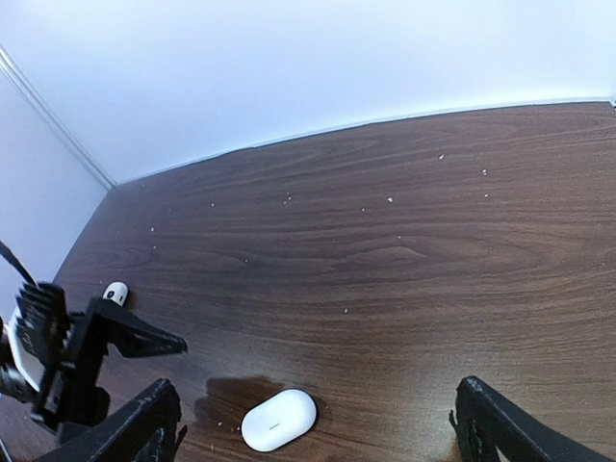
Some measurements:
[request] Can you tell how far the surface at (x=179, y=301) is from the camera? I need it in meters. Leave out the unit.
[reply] 0.388
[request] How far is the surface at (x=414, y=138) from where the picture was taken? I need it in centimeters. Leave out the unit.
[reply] 40.8
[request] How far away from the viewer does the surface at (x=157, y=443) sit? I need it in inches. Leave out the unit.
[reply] 3.0
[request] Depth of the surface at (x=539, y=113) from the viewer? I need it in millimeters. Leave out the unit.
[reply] 344
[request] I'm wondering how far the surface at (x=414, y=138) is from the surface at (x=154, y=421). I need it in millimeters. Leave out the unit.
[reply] 417
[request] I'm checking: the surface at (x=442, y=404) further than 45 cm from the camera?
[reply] no
